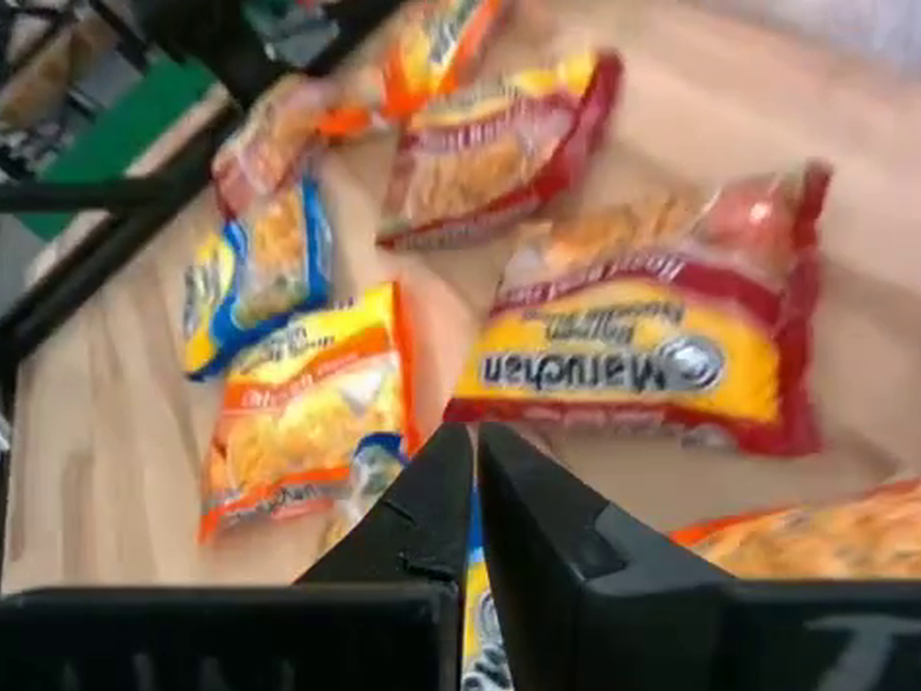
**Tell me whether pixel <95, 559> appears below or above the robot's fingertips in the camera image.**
Pixel <95, 559> appears below the robot's fingertips in the camera image.

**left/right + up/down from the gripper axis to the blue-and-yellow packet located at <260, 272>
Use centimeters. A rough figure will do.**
To center the blue-and-yellow packet located at <260, 272> on the tool axis, the gripper moves 11 cm left and 4 cm down.

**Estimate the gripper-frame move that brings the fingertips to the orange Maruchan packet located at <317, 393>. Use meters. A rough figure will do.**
It's 0.06 m left, 0.08 m down and 0.19 m forward.

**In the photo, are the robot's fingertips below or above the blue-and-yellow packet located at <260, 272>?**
The robot's fingertips appear below the blue-and-yellow packet located at <260, 272> in the photo.

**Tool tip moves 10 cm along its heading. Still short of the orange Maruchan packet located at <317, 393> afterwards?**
yes

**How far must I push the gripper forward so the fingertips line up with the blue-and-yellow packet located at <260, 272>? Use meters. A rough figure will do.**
0.29 m forward.

